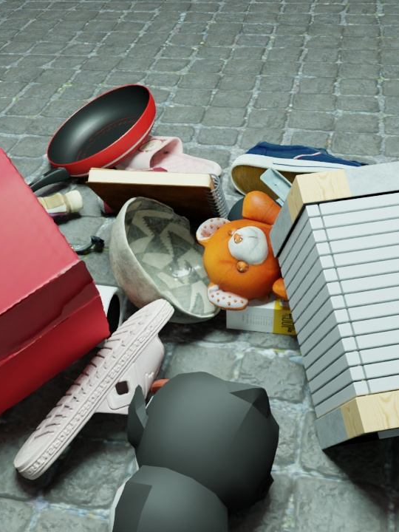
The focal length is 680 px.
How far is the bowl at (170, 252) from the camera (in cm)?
86.1
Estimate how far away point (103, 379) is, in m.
0.685
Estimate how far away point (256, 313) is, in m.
0.830
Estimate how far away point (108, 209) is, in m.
1.036
